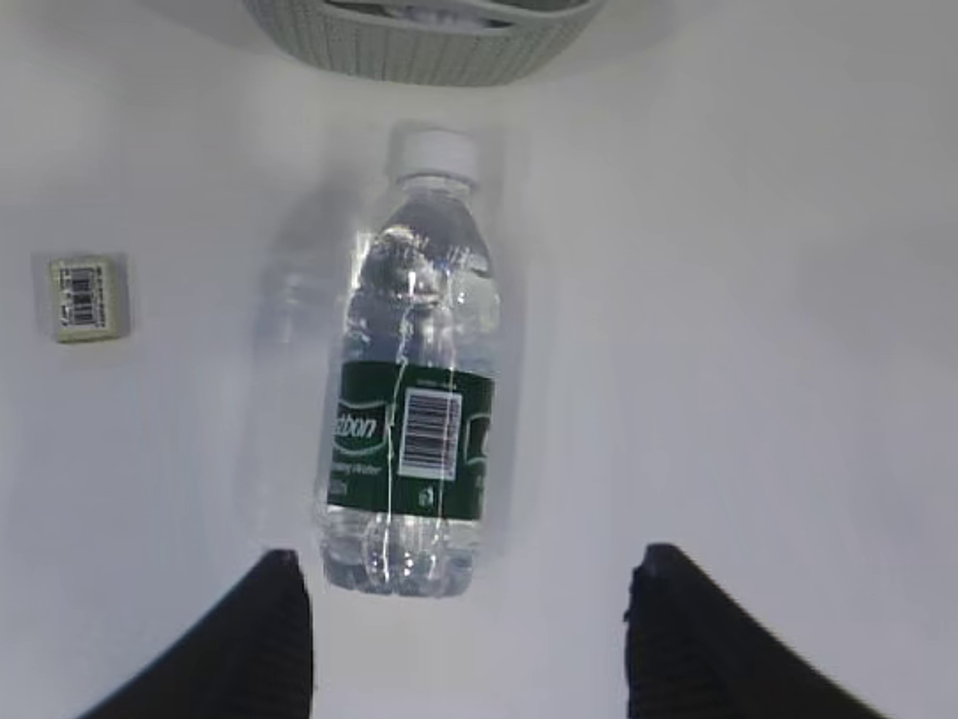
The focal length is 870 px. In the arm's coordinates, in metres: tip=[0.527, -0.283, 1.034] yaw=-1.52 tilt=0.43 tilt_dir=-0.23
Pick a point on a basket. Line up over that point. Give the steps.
Basket: pixel (426, 43)
Going straight down, the gripper lands at: (389, 456)
Offset right in the image ≈ 0.016 m
Offset up in the image ≈ 0.150 m
Image right, in the arm's axes = (cos(yaw), sin(yaw)) = (cos(-1.52), sin(-1.52)) = (0.051, -0.999)
Image up, in the arm's axes = (-sin(yaw), cos(yaw)) = (0.999, 0.051)
Move = offset right · image right + offset up · image up = 0.016 · (0.051, -0.999) + 0.150 · (0.999, 0.051) = (0.151, -0.008) m
New position = tip + move = (0.527, -0.283) + (0.151, -0.008) = (0.678, -0.291) m
Length of the move = √(0.151² + (-0.008)²) = 0.151 m
Lined up already (within 0.02 m)? 0.151 ≥ 0.02, so no
